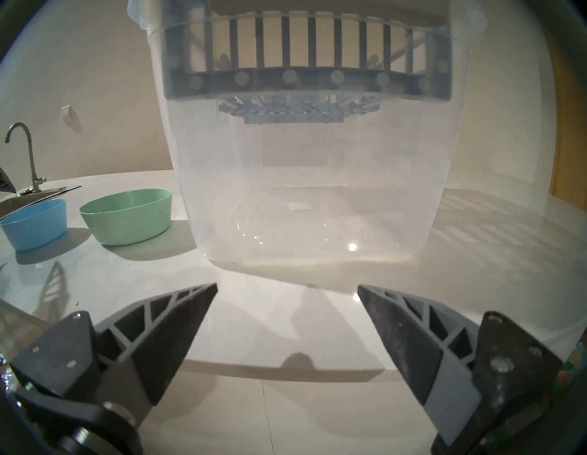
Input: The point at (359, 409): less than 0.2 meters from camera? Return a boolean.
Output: true
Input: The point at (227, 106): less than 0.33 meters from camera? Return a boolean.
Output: true
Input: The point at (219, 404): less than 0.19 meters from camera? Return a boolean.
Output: true
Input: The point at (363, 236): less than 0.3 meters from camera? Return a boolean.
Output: true
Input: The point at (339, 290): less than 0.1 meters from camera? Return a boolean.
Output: false
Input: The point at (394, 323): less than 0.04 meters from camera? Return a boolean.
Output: false
